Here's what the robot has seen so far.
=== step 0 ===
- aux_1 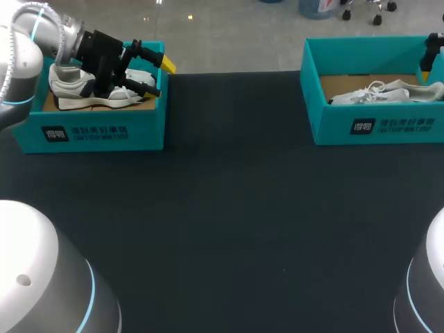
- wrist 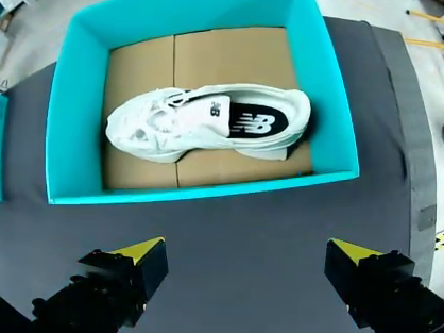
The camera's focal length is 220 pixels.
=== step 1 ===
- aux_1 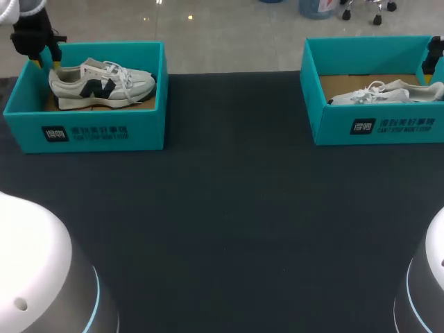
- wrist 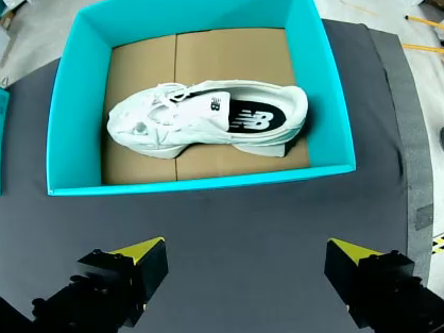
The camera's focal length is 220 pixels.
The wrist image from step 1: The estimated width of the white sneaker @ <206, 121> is seventy-seven millimetres.
